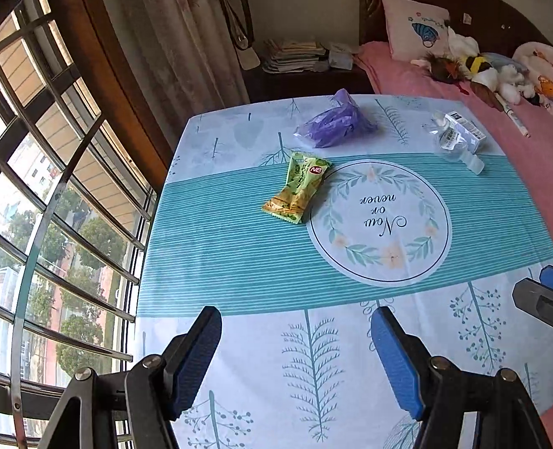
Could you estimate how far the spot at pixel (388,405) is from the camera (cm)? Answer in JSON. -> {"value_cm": 19.3}
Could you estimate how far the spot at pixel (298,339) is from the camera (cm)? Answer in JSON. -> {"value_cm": 25.0}
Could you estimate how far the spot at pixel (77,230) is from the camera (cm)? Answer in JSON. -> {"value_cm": 48.4}
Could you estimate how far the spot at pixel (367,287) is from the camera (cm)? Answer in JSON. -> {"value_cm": 26.8}
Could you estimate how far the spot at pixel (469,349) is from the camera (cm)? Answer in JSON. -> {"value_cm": 20.2}
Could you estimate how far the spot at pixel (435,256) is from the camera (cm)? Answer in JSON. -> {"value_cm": 27.2}
